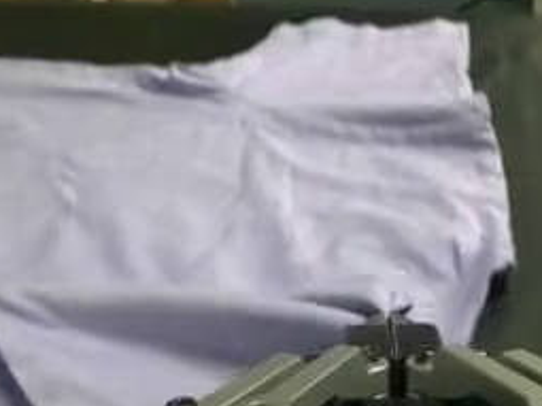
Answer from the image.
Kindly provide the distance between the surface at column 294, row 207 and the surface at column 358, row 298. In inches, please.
3.1 inches
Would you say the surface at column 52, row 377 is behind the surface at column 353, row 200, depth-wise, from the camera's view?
No
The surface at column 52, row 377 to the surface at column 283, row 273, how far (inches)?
4.1 inches
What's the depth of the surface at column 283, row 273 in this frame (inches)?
12.6 inches
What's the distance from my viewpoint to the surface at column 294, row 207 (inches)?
14.2 inches
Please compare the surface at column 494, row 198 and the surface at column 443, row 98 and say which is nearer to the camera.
The surface at column 494, row 198
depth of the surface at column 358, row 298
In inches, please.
11.6 inches
